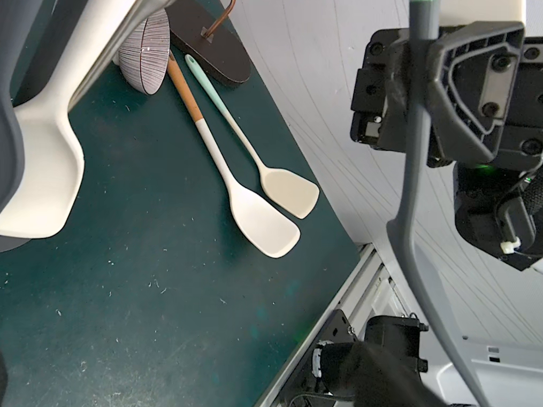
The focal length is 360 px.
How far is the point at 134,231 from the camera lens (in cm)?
40.2

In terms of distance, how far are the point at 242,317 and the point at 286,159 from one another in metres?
0.298

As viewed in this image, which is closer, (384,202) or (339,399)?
(339,399)

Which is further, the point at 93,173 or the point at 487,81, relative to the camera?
the point at 93,173

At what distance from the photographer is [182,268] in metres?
0.439

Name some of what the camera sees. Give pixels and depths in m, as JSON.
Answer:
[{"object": "striped bowl", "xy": [148, 58], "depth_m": 0.437}]

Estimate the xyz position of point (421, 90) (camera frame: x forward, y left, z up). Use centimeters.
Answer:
(15.8, -5.6, 4.3)

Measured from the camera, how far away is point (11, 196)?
0.190 m

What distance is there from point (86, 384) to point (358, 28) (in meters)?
0.642

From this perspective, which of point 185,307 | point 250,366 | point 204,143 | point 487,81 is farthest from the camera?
point 204,143

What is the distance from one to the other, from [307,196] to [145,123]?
28.3 cm

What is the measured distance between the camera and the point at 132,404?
0.349 meters

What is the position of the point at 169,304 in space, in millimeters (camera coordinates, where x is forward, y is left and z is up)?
(411, 119, -108)

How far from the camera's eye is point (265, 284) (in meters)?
0.539

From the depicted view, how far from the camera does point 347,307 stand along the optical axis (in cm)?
66.6

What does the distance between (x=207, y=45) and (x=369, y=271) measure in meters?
0.490

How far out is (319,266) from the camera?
0.651 meters

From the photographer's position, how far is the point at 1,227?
0.213 metres
